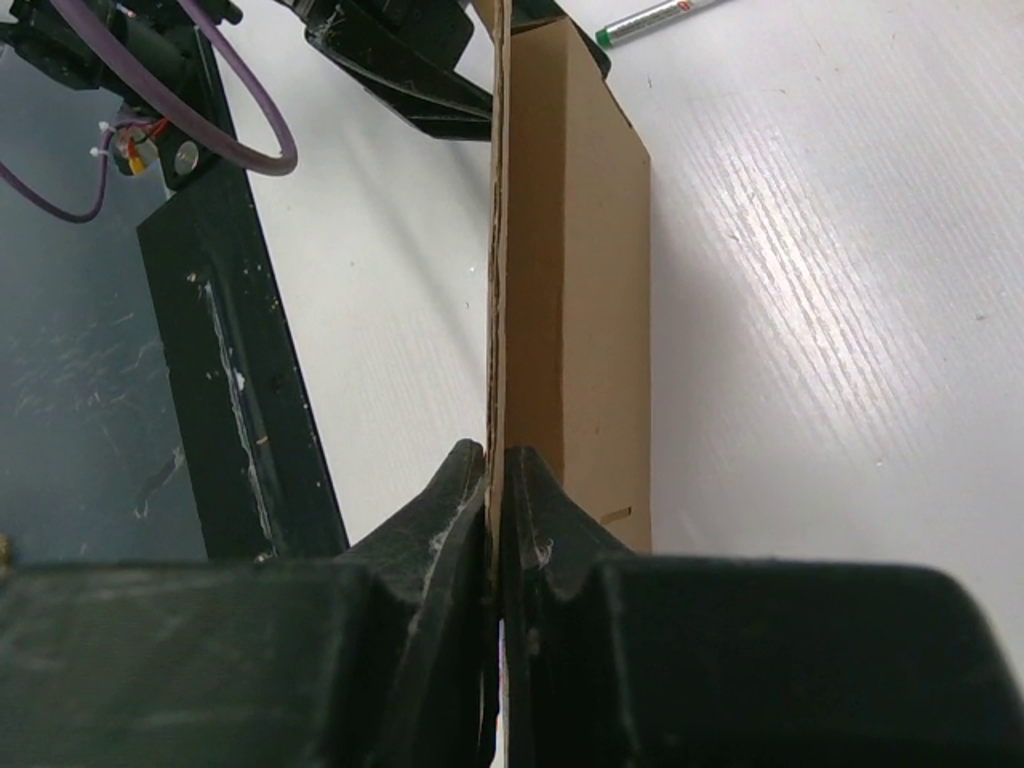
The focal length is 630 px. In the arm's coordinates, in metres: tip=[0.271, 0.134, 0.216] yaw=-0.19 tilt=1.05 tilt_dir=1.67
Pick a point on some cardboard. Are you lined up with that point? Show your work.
Cardboard: at (570, 232)
Spot straight below the gripper: (676, 454)
Offset right in the image ≈ -0.006 m
Offset up in the image ≈ 0.077 m
Image right, in the arm's axes = (cos(yaw), sin(yaw)) = (cos(-0.19), sin(-0.19)) = (0.982, -0.189)
Image up, in the arm's axes = (-sin(yaw), cos(yaw)) = (0.189, 0.982)
Move = offset right × image right + offset up × image up = -0.006 × (0.982, -0.189) + 0.077 × (0.189, 0.982) = (0.009, 0.077) m
Target = tip + move = (0.271, 0.134) + (0.009, 0.077) = (0.280, 0.211) m
Length of the move = √(0.009² + 0.077²) = 0.078 m
Lined up (within 0.02 m)? 0.078 ≥ 0.02, so no
